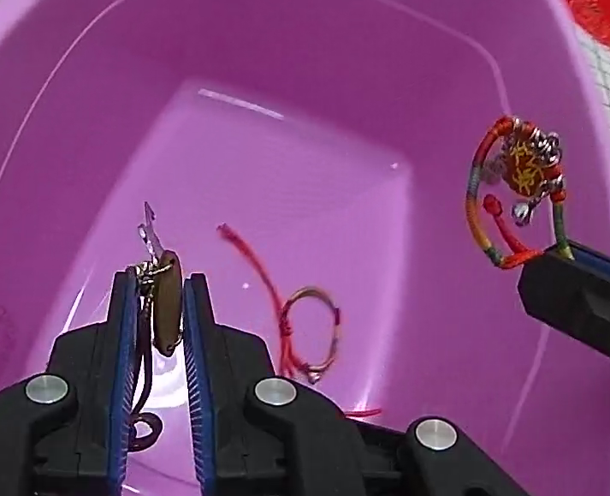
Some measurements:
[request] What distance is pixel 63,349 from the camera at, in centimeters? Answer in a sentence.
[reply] The distance between the lens and pixel 63,349 is 9.0 centimeters.
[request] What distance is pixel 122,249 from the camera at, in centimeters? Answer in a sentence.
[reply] The distance between the lens and pixel 122,249 is 31.0 centimeters.
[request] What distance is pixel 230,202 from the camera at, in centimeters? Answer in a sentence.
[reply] The distance between the lens and pixel 230,202 is 35.2 centimeters.
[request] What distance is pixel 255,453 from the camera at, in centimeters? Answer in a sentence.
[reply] The distance between the lens and pixel 255,453 is 7.6 centimeters.
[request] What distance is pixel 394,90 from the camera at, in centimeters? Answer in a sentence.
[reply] The distance between the lens and pixel 394,90 is 37.2 centimeters.
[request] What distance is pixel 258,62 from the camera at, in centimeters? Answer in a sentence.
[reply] The distance between the lens and pixel 258,62 is 37.1 centimeters.
